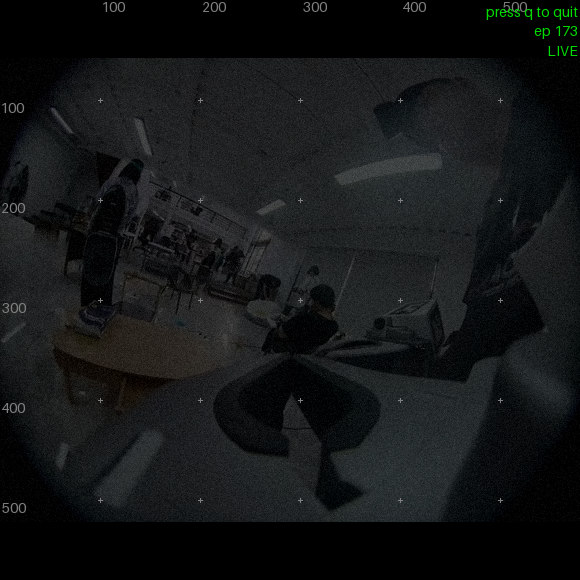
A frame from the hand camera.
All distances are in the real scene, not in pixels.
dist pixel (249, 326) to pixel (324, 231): 323 cm
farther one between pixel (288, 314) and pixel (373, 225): pixel (288, 314)
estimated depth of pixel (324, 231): 373 cm
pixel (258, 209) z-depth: 312 cm
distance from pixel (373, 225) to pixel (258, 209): 271 cm
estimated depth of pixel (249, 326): 279 cm
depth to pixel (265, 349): 181 cm
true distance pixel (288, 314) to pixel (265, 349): 167 cm
